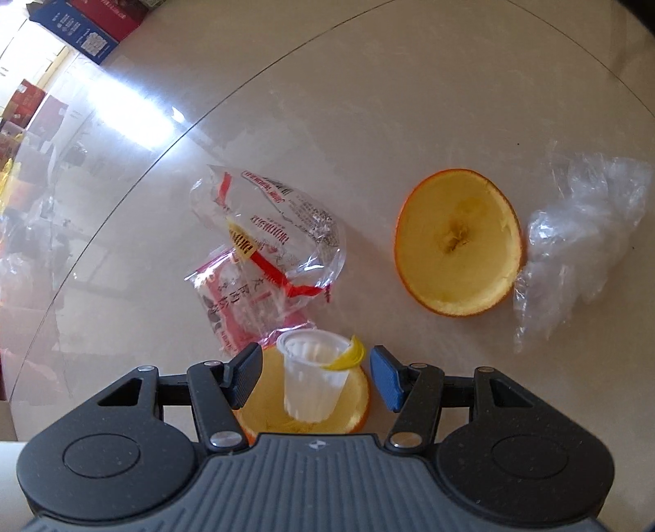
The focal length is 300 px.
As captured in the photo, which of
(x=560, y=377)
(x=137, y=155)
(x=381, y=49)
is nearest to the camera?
(x=560, y=377)

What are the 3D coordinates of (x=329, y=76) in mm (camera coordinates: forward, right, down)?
(242, -1, -199)

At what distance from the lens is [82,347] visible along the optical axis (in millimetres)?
282

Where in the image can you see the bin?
(11, 453)

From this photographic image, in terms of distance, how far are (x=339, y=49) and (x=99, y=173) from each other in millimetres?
374

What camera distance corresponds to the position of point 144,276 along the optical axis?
0.858ft

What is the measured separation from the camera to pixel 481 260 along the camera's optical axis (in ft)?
0.584

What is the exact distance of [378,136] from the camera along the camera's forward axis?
21.7 cm

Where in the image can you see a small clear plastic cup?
[312,379]

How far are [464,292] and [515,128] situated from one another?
0.145 metres

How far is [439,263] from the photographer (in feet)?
0.607

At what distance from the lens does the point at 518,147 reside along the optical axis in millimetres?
184

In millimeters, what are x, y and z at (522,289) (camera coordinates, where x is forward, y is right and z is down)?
(170, 124, 3)

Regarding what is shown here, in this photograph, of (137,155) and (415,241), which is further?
(137,155)

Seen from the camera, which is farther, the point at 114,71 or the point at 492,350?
the point at 114,71

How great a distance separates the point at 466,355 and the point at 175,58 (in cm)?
56.0

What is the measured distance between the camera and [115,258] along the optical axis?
0.924 feet

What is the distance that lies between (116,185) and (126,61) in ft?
1.430

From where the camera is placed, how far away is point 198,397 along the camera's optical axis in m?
0.072
